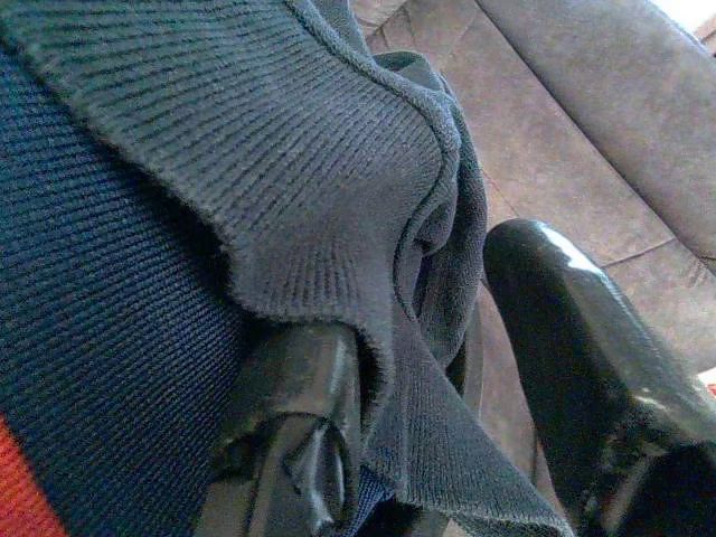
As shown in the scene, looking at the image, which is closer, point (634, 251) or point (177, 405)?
point (177, 405)

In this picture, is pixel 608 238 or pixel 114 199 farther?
pixel 608 238

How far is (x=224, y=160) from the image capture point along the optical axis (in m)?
0.065

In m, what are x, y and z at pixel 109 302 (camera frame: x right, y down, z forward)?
(-0.037, 0.006, 0.067)

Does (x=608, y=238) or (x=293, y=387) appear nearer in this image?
(x=293, y=387)

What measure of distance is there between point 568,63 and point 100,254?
33.32 inches

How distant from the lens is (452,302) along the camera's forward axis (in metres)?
0.173

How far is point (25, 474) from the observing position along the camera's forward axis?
0.197 feet

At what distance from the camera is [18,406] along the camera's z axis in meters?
0.060

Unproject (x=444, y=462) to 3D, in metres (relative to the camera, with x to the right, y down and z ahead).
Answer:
(0.018, 0.043, 0.097)

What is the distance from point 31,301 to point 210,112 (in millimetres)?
35

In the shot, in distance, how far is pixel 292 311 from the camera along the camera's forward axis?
0.068m

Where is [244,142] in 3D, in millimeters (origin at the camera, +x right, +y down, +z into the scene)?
(-17, -17, 67)

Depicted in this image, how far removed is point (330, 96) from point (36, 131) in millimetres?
45

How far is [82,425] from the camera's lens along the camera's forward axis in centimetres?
6.5

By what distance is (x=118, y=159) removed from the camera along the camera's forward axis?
64mm

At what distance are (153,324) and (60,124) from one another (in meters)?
0.031

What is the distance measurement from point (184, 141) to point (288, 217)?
0.018 meters

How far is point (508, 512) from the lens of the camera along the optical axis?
90 mm

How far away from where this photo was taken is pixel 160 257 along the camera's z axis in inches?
2.74

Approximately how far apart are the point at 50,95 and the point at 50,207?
0.015 metres
